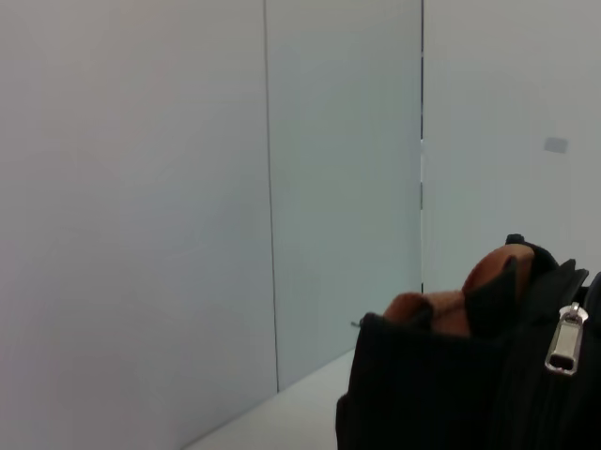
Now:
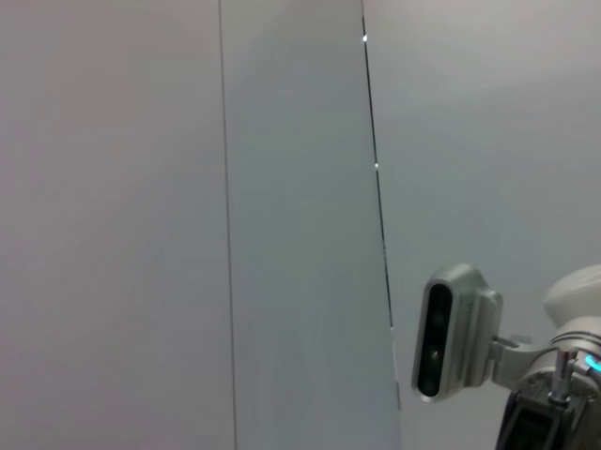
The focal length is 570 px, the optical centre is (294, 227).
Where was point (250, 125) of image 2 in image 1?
out of view
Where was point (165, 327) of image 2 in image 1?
[196, 104]
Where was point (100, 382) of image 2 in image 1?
[135, 154]
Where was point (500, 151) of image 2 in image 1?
out of view
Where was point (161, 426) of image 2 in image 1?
[197, 203]
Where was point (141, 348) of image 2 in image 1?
[173, 123]
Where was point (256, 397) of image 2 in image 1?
[287, 183]
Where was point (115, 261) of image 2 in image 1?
[139, 23]
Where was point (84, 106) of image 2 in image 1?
out of view
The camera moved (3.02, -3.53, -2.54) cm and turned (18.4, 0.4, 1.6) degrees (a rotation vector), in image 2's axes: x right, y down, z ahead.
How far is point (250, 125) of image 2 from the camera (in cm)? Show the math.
Same point in image 1: out of view, so can't triangulate
Estimated depth ≈ 70.3 cm
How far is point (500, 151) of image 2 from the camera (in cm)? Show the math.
Same point in image 1: out of view, so can't triangulate
Estimated depth ≈ 87.6 cm
